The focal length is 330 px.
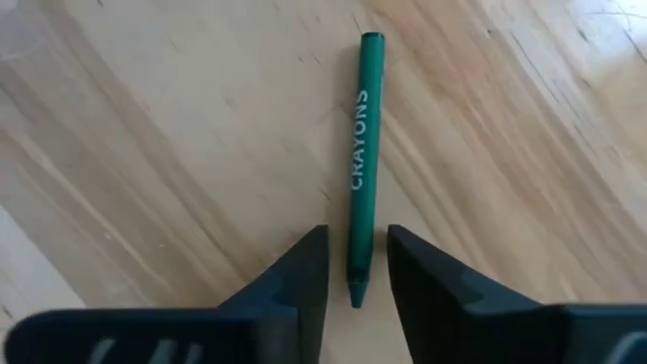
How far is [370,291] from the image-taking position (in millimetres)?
105

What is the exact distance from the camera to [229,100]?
100 mm

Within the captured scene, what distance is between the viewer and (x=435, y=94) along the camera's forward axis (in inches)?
4.10

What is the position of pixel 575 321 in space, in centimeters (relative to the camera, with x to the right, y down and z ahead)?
(2.6, 1.5, 3.5)

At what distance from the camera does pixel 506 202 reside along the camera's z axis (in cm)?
10.7

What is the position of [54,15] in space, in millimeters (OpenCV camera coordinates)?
(-81, -49, 95)

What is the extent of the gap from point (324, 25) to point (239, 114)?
0.125 feet

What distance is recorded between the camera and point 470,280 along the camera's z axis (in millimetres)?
68

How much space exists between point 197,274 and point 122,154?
1.69 inches

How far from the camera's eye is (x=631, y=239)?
0.364 feet

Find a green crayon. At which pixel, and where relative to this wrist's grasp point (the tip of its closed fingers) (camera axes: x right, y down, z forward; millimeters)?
(362, 121), offset (-1, -37, -12)

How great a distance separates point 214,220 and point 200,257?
1.2cm

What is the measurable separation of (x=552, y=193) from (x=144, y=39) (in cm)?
13.8

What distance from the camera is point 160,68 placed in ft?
0.321

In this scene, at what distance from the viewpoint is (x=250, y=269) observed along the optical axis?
0.102 metres
